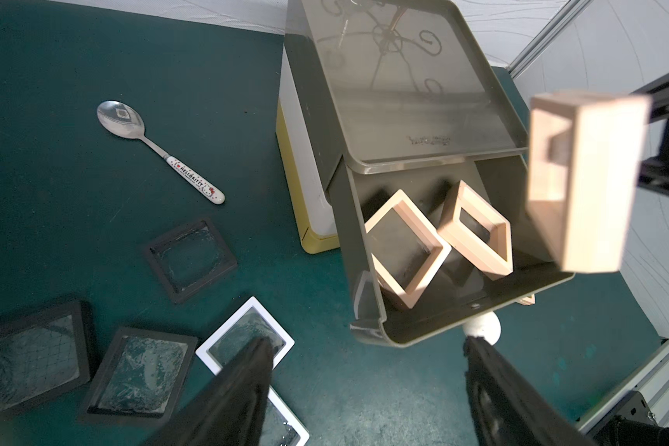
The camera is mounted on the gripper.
I need the approach-axis distance from the fingertips to the spoon near column 120, row 118. Reply in plain English. In the pointing direction, the distance still to close between the jaws and the spoon near column 120, row 118 is 25.9 centimeters.
How far sideways must you move the gripper to be aligned with the spoon near column 120, row 118? Reply in plain English. Measured sideways from the fingers, the position of the spoon near column 120, row 118 is 29.7 centimeters to the left.
